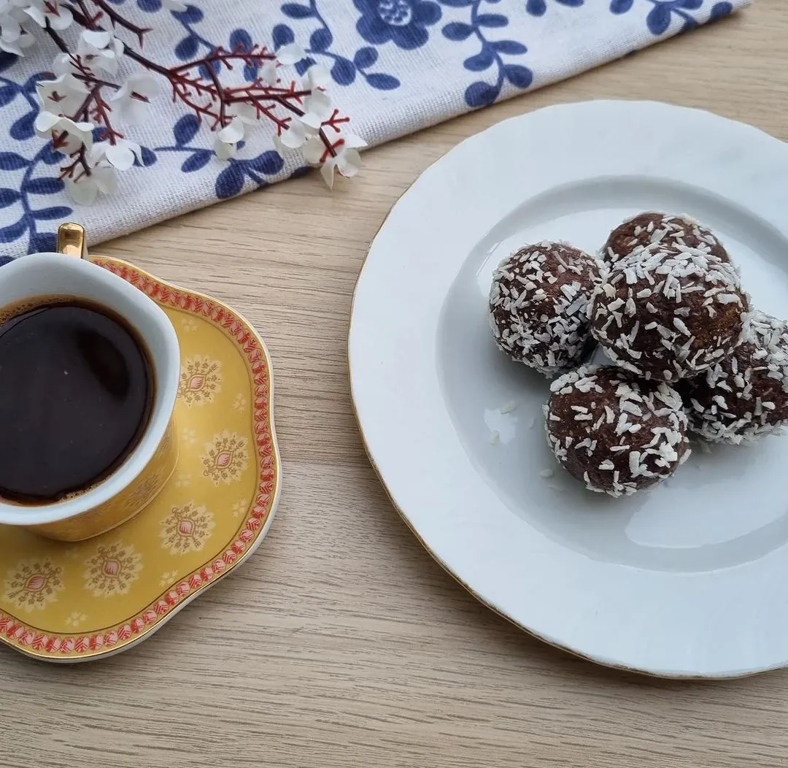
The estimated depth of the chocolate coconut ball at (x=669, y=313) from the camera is 0.29 m.
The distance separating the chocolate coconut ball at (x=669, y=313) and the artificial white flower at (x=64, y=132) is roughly 0.20 m.
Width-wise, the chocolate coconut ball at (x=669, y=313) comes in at 0.04 m.
